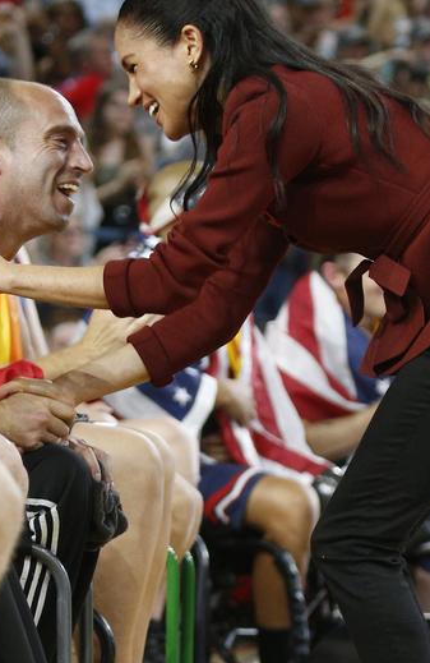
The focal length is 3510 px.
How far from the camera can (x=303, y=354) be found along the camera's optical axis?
11.8 m

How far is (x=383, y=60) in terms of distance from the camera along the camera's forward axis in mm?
21127

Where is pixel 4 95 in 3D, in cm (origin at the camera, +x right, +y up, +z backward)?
(-41, 46, -679)

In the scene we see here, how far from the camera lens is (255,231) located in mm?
5794

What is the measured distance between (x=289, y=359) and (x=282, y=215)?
6170mm

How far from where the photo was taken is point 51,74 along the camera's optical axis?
58.9ft

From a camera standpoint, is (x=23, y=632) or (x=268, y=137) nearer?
(x=23, y=632)

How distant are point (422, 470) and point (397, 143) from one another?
53 cm

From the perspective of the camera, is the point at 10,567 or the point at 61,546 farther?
the point at 61,546

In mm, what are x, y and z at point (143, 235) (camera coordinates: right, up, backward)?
(-204, 273, -10022)

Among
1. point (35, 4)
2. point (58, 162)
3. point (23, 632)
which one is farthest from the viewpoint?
point (35, 4)

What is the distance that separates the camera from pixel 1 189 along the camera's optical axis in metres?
6.68

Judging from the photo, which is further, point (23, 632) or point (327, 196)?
point (327, 196)

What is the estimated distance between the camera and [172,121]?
587 centimetres

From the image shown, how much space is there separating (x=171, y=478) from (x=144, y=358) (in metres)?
1.62

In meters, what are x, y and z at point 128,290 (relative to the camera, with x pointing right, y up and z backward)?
(-0.14, 0.06, -5.52)

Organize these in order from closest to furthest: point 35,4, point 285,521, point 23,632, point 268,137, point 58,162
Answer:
point 23,632, point 268,137, point 58,162, point 285,521, point 35,4

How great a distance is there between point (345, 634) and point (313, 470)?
2069 mm

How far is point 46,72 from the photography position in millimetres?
17691

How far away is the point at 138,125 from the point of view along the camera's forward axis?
17.8m

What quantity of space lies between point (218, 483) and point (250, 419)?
1.95ft

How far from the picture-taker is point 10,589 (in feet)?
14.5

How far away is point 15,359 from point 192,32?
1986mm
